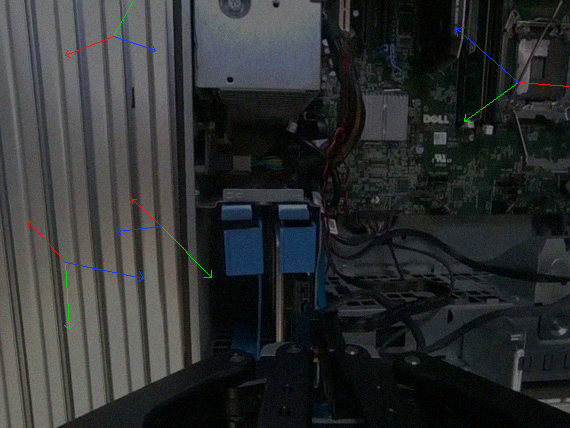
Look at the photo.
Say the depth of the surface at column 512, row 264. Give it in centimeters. 30.1cm
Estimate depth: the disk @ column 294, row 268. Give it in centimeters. 19.8cm
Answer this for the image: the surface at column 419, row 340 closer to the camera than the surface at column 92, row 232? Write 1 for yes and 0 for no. 1
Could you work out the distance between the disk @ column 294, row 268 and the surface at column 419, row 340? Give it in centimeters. 13.3cm
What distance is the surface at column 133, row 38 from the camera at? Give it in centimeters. 31.0cm
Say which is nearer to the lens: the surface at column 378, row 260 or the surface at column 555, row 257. the surface at column 555, row 257
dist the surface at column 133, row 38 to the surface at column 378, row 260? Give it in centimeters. 31.1cm
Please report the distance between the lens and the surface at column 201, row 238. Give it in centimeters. 19.7cm
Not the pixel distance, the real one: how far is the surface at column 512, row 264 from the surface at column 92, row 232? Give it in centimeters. 37.5cm
